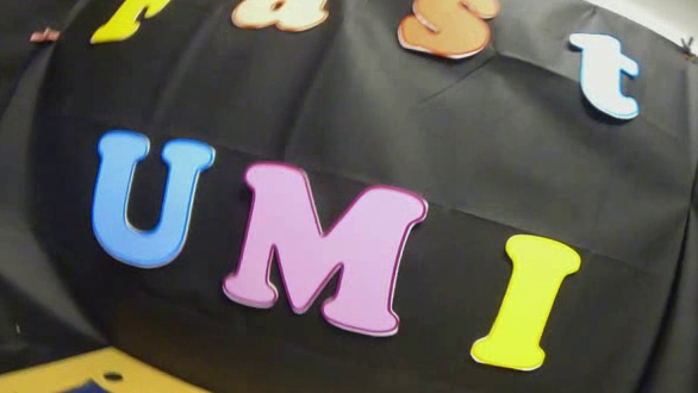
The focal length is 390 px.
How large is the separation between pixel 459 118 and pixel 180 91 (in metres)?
0.632

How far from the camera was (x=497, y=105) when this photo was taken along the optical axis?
2.194 feet

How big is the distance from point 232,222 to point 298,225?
14.7 cm

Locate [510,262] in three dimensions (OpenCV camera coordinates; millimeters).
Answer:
(286, 130, 624)

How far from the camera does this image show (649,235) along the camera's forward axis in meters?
0.576

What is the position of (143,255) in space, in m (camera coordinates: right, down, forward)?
(-0.477, 0.124, 0.773)

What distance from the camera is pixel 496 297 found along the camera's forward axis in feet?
2.036

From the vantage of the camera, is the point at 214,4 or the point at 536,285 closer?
the point at 536,285

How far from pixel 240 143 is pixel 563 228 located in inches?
25.94

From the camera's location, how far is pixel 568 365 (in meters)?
0.576

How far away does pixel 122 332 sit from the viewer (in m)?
0.772

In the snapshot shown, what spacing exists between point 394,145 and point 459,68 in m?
0.225

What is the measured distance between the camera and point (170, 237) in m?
0.763

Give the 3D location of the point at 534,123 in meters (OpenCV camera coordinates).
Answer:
(0.339, -0.171, 0.652)

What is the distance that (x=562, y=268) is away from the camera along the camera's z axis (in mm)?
594

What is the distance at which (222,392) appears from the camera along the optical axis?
71.1 centimetres

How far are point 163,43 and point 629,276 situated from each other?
126.6 centimetres

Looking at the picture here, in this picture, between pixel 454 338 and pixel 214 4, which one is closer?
pixel 454 338

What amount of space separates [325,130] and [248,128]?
0.173 meters

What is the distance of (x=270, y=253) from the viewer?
696mm
